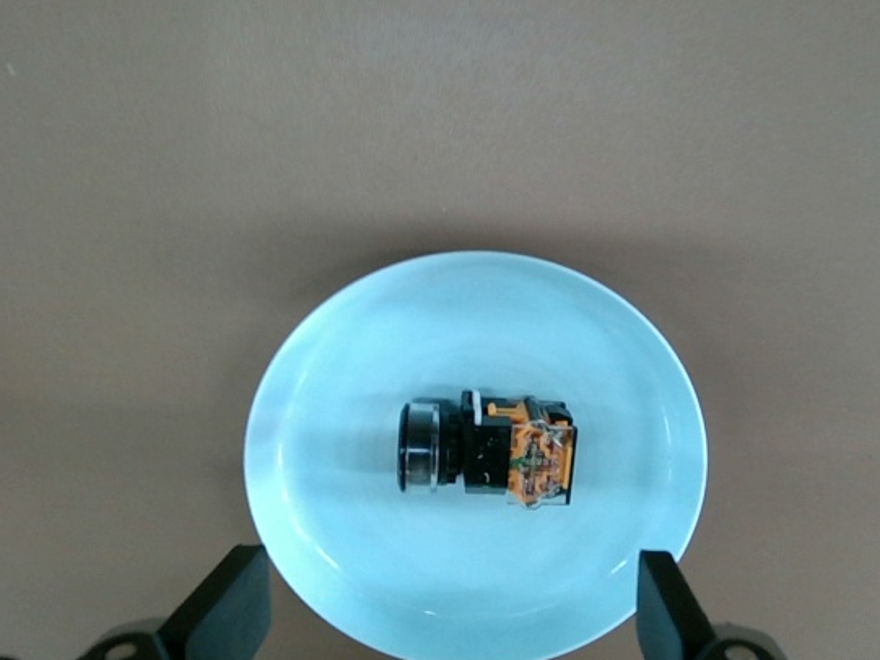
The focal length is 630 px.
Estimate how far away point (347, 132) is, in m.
0.234
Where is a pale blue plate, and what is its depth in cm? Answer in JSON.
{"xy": [451, 577], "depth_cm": 28.3}
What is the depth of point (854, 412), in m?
0.270
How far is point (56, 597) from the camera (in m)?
0.280
